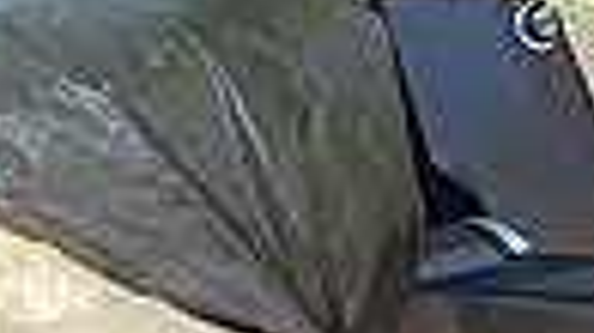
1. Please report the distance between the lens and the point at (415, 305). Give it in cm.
Looks like 31.4cm.
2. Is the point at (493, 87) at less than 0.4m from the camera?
no
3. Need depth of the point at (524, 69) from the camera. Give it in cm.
The camera is 61.6cm from the point at (524, 69).
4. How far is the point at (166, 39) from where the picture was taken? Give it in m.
Close to 0.178m.
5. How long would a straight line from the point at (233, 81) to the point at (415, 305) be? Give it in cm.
Straight line: 18.8cm.
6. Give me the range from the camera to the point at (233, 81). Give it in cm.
Around 18.4cm.
